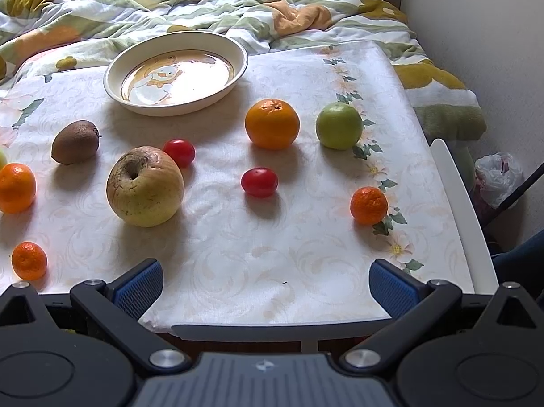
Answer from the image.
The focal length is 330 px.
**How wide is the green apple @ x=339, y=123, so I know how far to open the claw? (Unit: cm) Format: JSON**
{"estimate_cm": 5.0}

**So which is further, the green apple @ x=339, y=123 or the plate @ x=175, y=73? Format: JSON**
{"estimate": "plate"}

